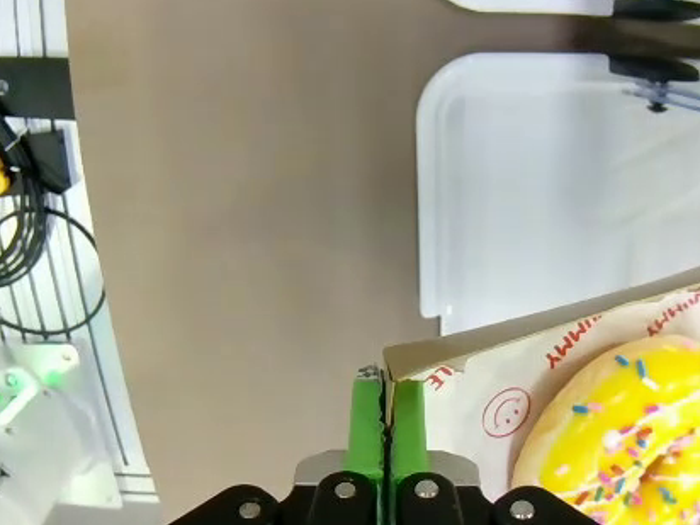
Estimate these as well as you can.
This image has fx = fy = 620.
How much distance separates the camera from the yellow donut seen at (632,442), in m? -> 0.153 m
What distance separates point (366,357) from the camera, in m? -> 0.470 m
Verify: point (31,72) has smaller depth from the camera than point (592,19). -> nope
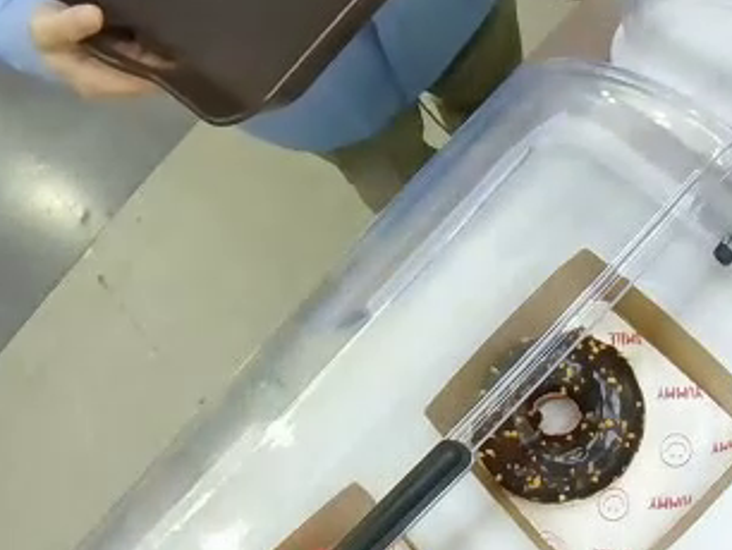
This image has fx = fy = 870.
How much distance separates the camera from the chocolate donut seen at (560,434), in m? -> 0.452 m
What distance separates point (620,374) from the camera, in m? -> 0.448 m
Verify: point (156,316) has smaller depth from the camera than point (644,532). -> nope
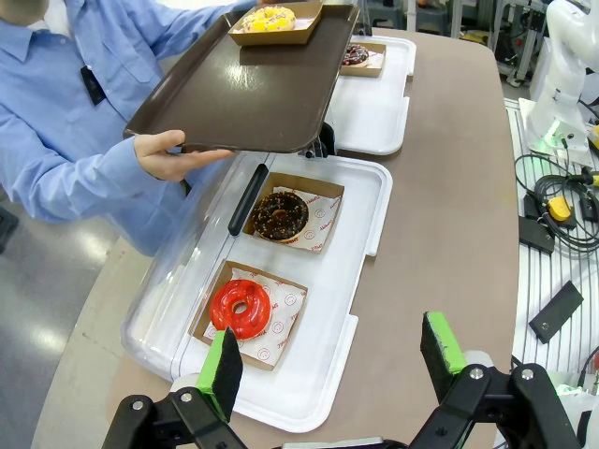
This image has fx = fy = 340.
How much distance separates the camera from the red donut seen at (240,309), in m? -> 0.486 m
What distance separates point (31,339) from the camera, in m? -> 1.449 m
Verify: point (132,100) has smaller depth from the camera than point (118,393). -> nope
